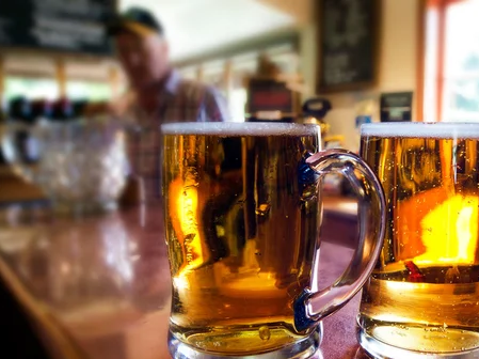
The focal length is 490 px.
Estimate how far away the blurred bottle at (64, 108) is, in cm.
243.0
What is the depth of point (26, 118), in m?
1.357
